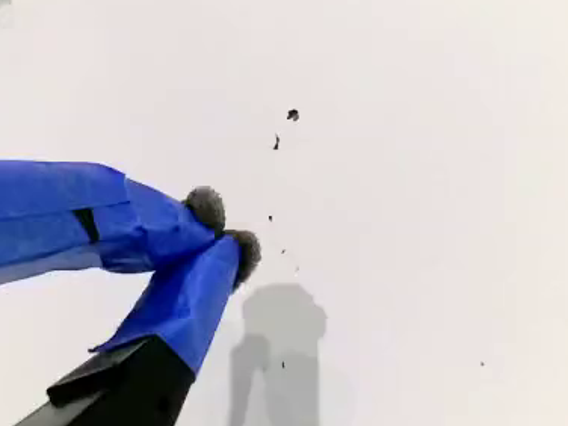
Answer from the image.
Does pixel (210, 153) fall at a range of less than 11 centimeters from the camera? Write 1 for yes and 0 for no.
0
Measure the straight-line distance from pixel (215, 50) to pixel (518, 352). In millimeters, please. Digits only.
122
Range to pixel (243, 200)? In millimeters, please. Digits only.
181
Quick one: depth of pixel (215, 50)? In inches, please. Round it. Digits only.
8
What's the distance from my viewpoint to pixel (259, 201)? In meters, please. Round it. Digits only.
0.18
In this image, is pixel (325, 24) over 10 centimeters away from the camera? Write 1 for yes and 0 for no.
1
